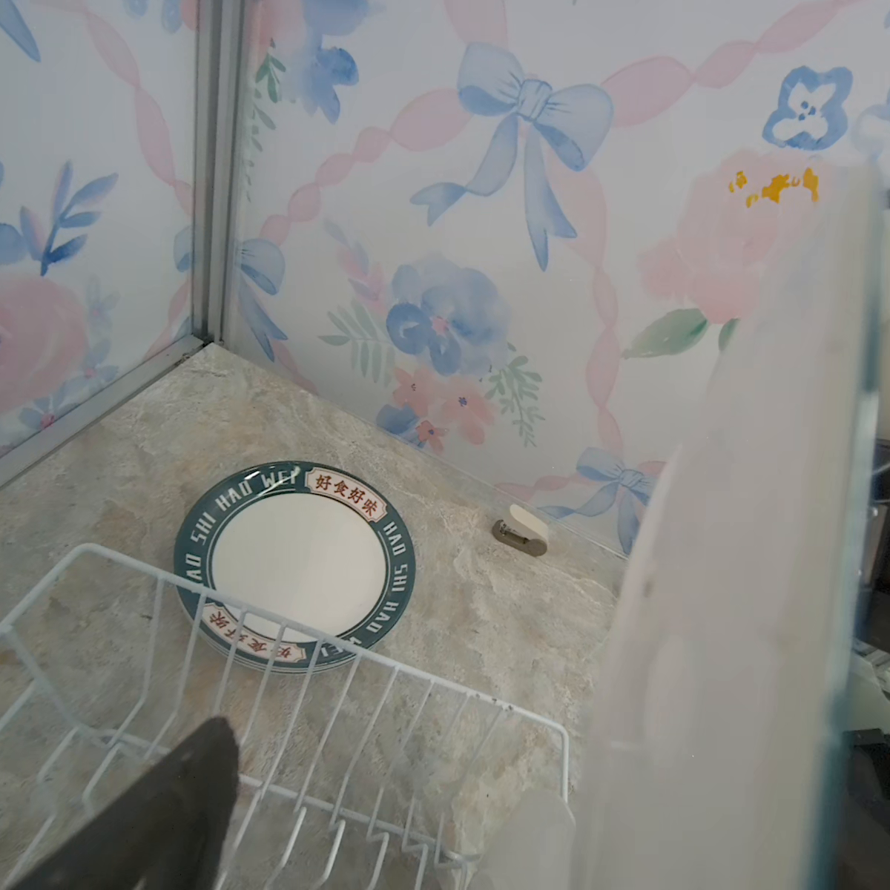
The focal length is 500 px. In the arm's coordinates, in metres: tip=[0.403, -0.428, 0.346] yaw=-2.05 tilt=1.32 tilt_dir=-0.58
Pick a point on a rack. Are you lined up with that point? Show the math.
Rack: pixel (391, 765)
Where the gripper would land if lowered vertically: below the picture
Gap right in the picture ≈ 0.052 m
Gap up in the picture ≈ 0.105 m
Picture right, in the arm's axes = (cos(yaw), sin(yaw)) = (cos(-2.05), sin(-2.05)) = (-0.461, -0.887)
Picture up, in the arm's axes = (-sin(yaw), cos(yaw)) = (0.887, -0.461)
Move = gap right * picture right + gap up * picture up = 0.052 * (-0.461, -0.887) + 0.105 * (0.887, -0.461) = (0.069, -0.095) m
Goal = tip + move = (0.403, -0.428) + (0.069, -0.095) = (0.472, -0.523) m
Distance to move = sqrt(0.069^2 + (-0.095)^2) = 0.117 m
Lined up (within 0.02 m)? 0.117 >= 0.02, so no
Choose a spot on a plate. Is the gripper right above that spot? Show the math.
Plate: pixel (292, 539)
Where the gripper would land if lowered vertically: below the picture
Gap right in the picture ≈ -0.068 m
Gap up in the picture ≈ 0.265 m
Picture right, in the arm's axes = (cos(yaw), sin(yaw)) = (cos(-2.05), sin(-2.05)) = (-0.461, -0.887)
Picture up, in the arm's axes = (-sin(yaw), cos(yaw)) = (0.887, -0.461)
Move = gap right * picture right + gap up * picture up = -0.068 * (-0.461, -0.887) + 0.265 * (0.887, -0.461) = (0.266, -0.062) m
Goal = tip + move = (0.403, -0.428) + (0.266, -0.062) = (0.669, -0.490) m
Distance to move = sqrt(0.266^2 + (-0.062)^2) = 0.273 m
Lined up (within 0.02 m)? 0.273 >= 0.02, so no
